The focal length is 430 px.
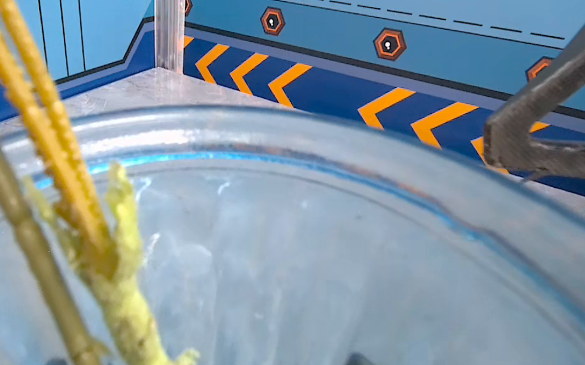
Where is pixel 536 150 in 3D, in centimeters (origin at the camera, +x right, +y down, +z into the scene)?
(7.8, -1.1, 15.8)

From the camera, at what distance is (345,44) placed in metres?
0.69

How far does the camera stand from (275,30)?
726mm

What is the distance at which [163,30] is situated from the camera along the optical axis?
0.79 metres

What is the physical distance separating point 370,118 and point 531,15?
24.0 centimetres

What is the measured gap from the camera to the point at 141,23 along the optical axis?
74.7 centimetres

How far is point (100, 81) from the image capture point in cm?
69.7

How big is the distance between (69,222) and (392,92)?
68.1 cm

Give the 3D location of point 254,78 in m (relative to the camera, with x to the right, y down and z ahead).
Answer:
(-0.077, -0.181, 0.779)

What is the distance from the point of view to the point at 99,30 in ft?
2.17

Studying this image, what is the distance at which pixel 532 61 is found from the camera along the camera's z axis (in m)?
0.61

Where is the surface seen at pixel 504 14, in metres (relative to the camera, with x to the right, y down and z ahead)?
(0.265, -0.205, 0.599)

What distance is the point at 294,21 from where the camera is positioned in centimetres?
70.8

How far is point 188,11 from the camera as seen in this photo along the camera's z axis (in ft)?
2.56
